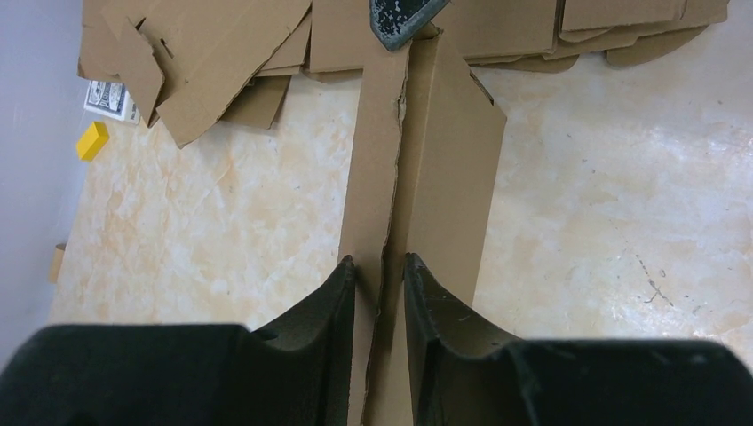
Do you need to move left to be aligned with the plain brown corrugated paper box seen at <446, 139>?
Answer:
no
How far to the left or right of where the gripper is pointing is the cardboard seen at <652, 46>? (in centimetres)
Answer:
15.2 centimetres right
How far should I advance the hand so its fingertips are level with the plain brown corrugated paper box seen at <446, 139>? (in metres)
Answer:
~0.049 metres
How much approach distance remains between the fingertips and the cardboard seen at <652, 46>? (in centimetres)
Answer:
~12.9 centimetres
